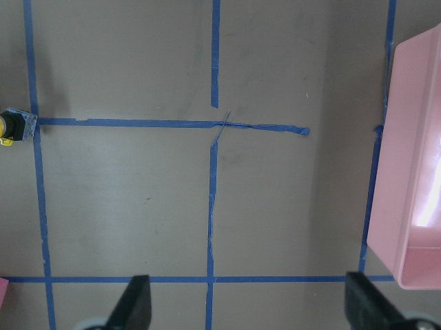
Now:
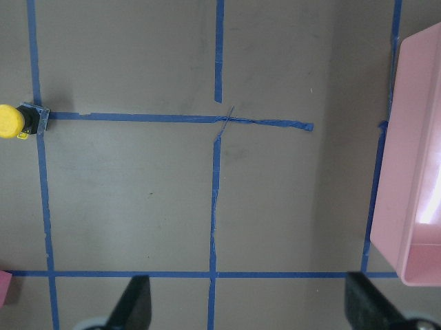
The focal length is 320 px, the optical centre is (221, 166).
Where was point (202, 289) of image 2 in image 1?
[200, 294]
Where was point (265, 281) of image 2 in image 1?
[263, 286]
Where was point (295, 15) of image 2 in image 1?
[291, 21]
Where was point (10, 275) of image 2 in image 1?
[7, 281]
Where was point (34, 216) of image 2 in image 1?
[31, 222]
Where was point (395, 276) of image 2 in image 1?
[392, 280]
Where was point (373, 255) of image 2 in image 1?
[370, 258]
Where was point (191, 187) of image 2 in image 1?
[188, 192]
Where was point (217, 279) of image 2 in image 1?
[215, 284]
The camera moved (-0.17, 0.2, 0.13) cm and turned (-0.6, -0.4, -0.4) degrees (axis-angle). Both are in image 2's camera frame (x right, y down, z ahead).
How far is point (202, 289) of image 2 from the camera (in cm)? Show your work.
Same point in image 1: (200, 294)
Lens distortion: small
With the camera's turn undone = (200, 294) rotated by (0.6, 0.4, 0.4) degrees = (201, 290)
Shift in x = 201 - 202 = -1 px, too small to triangulate
Estimated depth ≈ 49.7 cm
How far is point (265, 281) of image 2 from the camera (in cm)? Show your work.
Same point in image 1: (263, 286)
Lens distortion: small
With the camera's turn undone = (263, 286) rotated by (0.6, 0.4, 0.4) degrees = (264, 283)
Shift in y = 283 - 281 = 2 px, too small to triangulate
Estimated depth ≈ 49.8 cm
